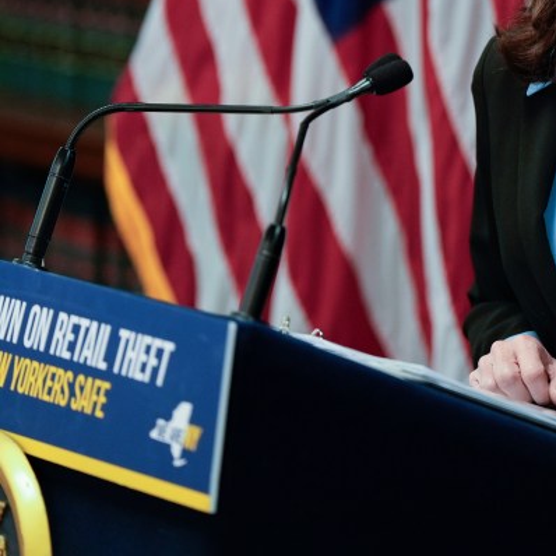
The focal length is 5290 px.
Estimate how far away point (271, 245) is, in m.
4.127
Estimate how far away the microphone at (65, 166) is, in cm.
430.5
